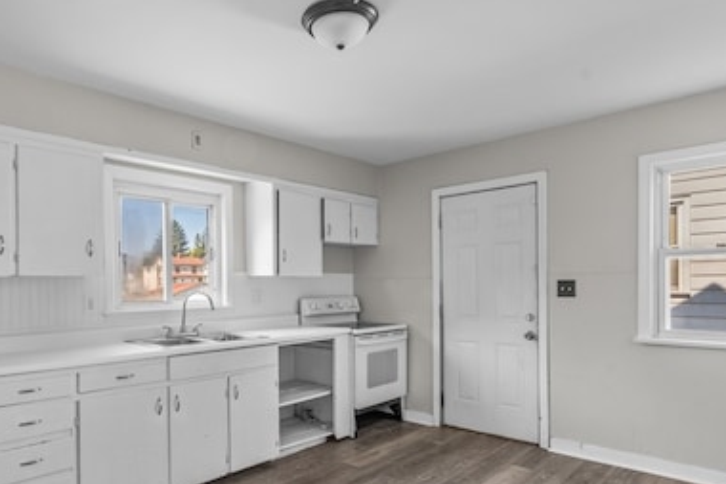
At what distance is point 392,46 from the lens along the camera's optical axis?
2728mm

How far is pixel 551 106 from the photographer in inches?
145

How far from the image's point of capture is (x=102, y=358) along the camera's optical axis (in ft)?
8.20

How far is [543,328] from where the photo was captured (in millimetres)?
4052

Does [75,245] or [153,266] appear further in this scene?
[153,266]

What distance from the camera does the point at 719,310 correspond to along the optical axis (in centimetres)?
363

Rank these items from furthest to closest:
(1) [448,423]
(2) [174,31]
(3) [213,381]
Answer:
1. (1) [448,423]
2. (3) [213,381]
3. (2) [174,31]

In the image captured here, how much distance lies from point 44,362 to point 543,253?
11.3 feet

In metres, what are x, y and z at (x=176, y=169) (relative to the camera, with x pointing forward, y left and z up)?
(3.56, 1.35, 0.51)

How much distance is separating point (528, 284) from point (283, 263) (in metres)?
1.92

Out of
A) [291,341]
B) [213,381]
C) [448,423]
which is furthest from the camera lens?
[448,423]

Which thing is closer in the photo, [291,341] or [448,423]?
[291,341]

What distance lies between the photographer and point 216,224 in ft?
13.0

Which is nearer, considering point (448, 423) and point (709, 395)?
point (709, 395)

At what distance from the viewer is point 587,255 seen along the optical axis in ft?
12.9

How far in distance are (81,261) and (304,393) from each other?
195 centimetres

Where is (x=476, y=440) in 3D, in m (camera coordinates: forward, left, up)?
(4.10, -0.88, -1.61)

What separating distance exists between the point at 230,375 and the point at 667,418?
2.87 metres

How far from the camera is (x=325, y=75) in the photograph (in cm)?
303

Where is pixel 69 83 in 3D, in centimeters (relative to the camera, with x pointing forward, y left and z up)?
(290, 175, 93)

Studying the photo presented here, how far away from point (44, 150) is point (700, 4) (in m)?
3.20

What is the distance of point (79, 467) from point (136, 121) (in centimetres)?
213

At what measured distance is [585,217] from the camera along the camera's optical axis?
396 centimetres
